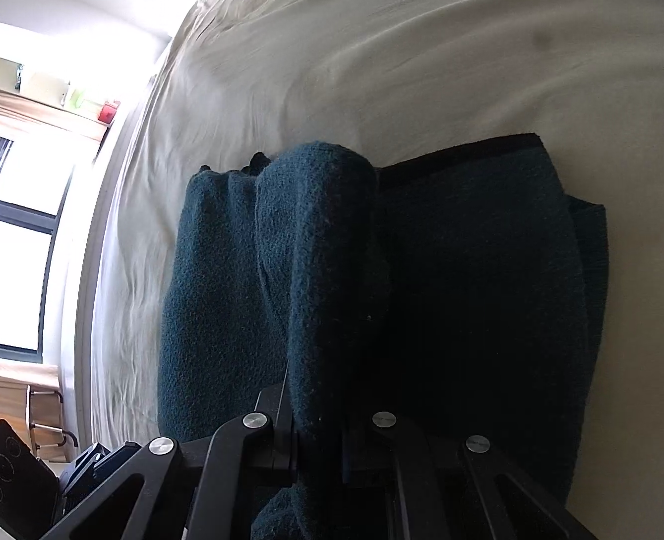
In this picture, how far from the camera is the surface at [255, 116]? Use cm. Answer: Depth: 40.0 cm.
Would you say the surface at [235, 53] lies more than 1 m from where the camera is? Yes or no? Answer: no
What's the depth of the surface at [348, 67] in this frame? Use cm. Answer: 31.6 cm.
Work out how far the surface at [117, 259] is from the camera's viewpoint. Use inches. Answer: 23.9 in from the camera.
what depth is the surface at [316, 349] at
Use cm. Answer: Around 7.6 cm.
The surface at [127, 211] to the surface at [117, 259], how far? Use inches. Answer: roughly 4.9 in
